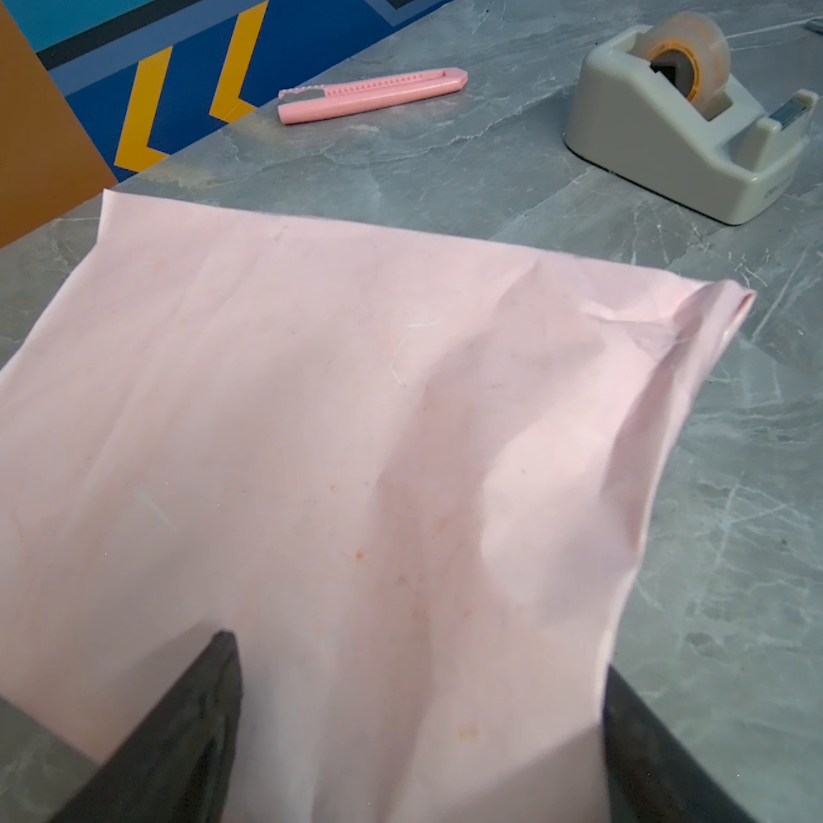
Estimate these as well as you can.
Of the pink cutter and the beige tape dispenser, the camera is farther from the pink cutter.
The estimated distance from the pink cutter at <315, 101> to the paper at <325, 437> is 31.5 centimetres.
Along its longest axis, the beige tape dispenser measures 11.7 centimetres.
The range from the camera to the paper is 12.2 centimetres.
